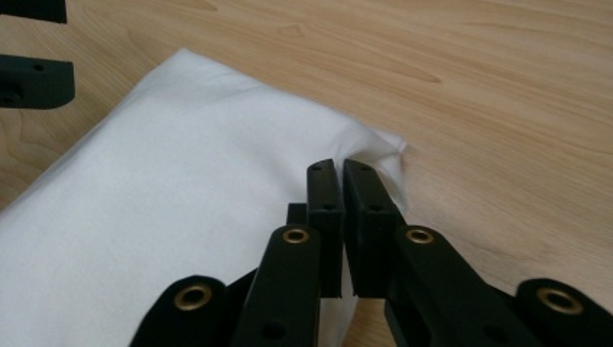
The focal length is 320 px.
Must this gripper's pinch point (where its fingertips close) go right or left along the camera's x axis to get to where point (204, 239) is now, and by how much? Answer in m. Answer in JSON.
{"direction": "left", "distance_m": 0.039}

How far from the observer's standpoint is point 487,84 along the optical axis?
0.157 metres

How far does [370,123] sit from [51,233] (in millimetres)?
137

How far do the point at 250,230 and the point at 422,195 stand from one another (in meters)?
0.079

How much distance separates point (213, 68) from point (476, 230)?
0.138 meters

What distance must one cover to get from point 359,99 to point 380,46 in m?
0.041

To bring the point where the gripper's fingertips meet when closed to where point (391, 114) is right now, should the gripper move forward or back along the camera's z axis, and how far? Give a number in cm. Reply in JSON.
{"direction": "forward", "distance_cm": 4.7}

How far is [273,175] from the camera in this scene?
10.0cm

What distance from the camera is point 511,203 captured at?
127 mm

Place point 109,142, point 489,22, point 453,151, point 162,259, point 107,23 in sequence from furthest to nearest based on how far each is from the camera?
point 107,23, point 489,22, point 453,151, point 109,142, point 162,259

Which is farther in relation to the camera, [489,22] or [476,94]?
[489,22]

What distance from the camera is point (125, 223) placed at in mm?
100

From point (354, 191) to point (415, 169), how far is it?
0.071m

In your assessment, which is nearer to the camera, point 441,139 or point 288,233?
point 288,233

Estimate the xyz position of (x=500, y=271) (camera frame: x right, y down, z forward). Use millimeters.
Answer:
(72, 36, 116)

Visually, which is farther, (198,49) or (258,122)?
(198,49)

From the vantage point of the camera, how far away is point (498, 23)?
0.573ft

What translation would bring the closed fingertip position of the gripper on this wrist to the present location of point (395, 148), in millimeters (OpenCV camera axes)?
(25, -16, 6)

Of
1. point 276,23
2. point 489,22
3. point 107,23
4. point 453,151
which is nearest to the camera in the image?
point 453,151

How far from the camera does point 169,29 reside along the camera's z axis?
24.0 centimetres

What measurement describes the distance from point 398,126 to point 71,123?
21.1cm

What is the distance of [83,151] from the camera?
125mm

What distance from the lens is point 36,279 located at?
9.6cm

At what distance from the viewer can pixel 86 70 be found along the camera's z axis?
23.7 centimetres

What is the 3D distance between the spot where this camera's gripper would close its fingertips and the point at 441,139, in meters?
0.069

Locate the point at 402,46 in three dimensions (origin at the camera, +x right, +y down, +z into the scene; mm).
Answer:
(56, -73, 181)

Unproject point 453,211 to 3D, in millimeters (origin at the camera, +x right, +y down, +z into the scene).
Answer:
(61, 16, 130)
